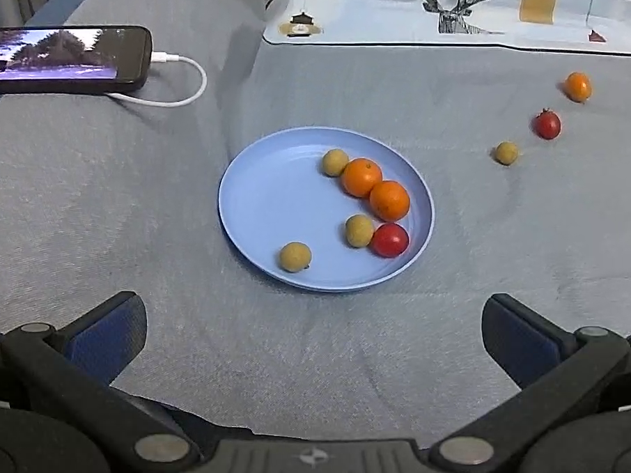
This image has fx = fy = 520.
If the red tomato @ (388, 242) were picked up and set down at the light blue plate @ (276, 195), it would have traveled across the image to the left.
For the red tomato @ (388, 242) to get to the grey cloth @ (624, 223), it must be dragged across the image to the right.
Distance to the camera of the phone, compared with the grey cloth @ (624, 223): closer.
The horizontal direction the grey cloth @ (624, 223) must move in the image to reach the phone is left.
Vertical direction of the phone from the grey cloth @ (624, 223) in the frame: up
In image terms, the vertical direction the phone must move to reach the light blue plate @ (276, 195) is down.
